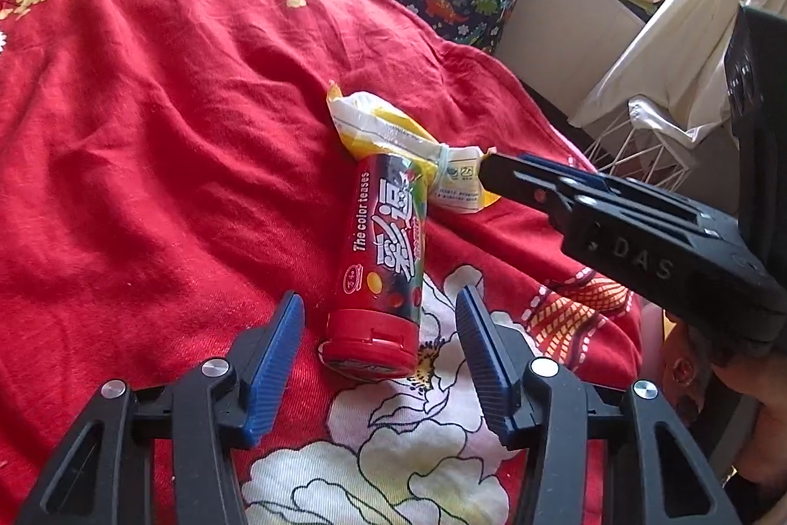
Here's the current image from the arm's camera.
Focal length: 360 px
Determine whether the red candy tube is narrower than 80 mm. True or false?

true

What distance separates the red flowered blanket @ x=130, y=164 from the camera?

129 mm

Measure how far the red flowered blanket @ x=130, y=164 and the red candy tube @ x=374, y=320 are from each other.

121 mm

